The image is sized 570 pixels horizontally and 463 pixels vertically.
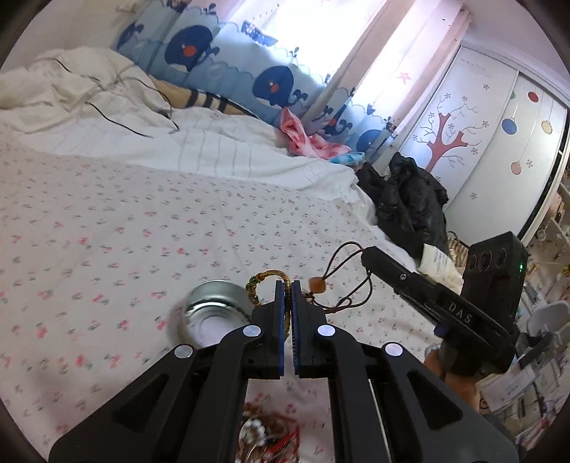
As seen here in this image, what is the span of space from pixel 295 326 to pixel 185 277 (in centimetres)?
23.8

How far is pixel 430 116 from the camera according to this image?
1321mm

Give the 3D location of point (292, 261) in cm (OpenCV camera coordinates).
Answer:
(1.7, 5.5, 41.1)

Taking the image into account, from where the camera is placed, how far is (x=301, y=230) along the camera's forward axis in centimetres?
51.6

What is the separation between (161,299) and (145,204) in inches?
7.06

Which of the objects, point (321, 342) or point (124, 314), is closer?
point (321, 342)

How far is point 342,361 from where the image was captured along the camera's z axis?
6.1 centimetres

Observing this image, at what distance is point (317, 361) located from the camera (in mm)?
67

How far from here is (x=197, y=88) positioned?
768 millimetres

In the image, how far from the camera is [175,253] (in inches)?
11.66

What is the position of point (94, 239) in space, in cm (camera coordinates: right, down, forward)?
(-25.1, 0.9, 21.3)

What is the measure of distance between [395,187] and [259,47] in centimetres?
89.9

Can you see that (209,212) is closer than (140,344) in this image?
No

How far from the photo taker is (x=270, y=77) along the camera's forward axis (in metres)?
0.86

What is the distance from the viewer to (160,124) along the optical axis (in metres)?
0.56

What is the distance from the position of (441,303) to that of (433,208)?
95.4 cm

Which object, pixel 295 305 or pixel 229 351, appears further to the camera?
pixel 295 305
